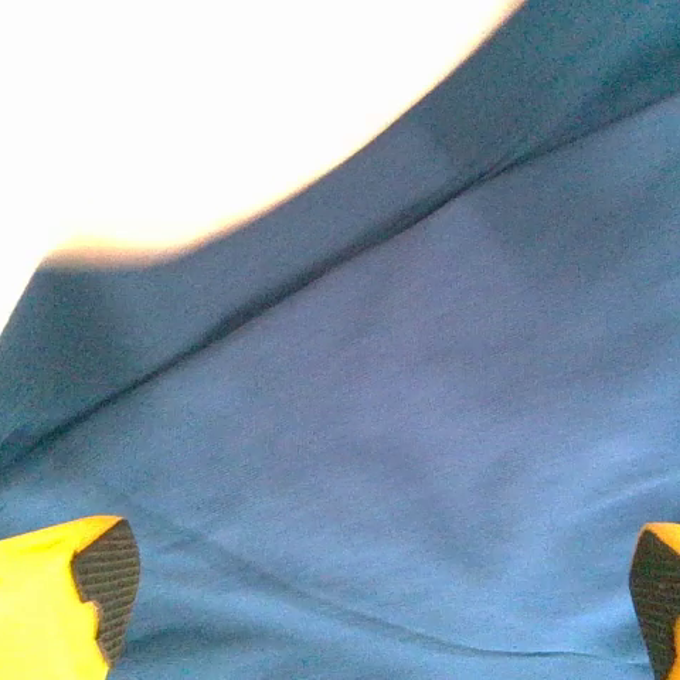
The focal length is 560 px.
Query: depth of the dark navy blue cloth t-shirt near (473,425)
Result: Estimated at 16.2 cm.
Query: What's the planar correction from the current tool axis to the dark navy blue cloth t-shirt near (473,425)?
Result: Go 2.6 cm to the right and 2.0 cm down.
